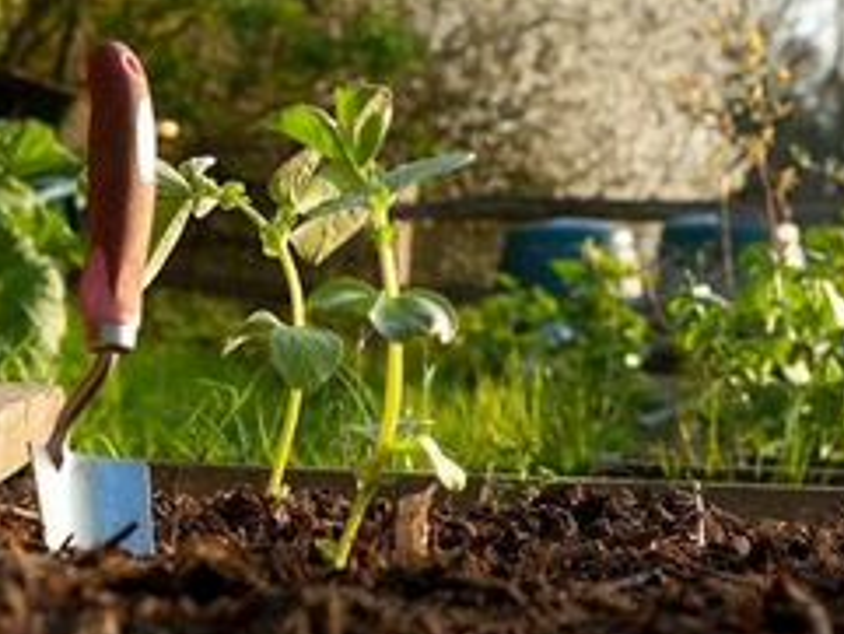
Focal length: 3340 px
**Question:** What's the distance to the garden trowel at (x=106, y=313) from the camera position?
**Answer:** 5ft

